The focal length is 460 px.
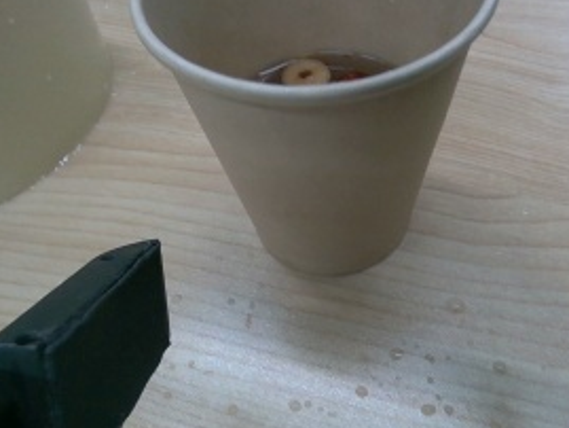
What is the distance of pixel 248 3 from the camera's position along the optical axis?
5.04 inches

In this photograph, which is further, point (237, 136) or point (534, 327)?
point (534, 327)

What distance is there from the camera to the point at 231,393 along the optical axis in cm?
12.8

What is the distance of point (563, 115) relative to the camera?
0.17m

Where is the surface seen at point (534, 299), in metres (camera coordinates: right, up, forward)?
(0.075, -0.026, 0.130)

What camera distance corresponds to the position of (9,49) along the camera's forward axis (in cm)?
15.7

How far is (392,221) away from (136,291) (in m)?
0.07

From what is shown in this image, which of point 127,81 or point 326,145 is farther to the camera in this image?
point 127,81

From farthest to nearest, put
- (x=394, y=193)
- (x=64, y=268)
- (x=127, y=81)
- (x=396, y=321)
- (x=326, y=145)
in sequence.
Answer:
(x=127, y=81), (x=64, y=268), (x=396, y=321), (x=394, y=193), (x=326, y=145)

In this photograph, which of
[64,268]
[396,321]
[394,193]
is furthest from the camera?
[64,268]

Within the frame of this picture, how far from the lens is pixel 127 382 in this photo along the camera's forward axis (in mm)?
77

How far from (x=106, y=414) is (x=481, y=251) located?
0.12m

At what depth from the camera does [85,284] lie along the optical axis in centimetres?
7.4

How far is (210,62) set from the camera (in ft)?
0.41

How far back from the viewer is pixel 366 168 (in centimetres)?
9.3

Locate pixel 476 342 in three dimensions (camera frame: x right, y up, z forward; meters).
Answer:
(0.055, -0.037, 0.126)

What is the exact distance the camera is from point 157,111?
19.9 cm

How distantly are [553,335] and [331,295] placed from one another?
2.58 inches

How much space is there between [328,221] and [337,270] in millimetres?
31

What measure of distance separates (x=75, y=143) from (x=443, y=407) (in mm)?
166

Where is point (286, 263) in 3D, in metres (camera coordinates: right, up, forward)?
(0.001, -0.016, 0.146)

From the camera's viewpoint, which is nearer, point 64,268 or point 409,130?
point 409,130

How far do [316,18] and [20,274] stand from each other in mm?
127
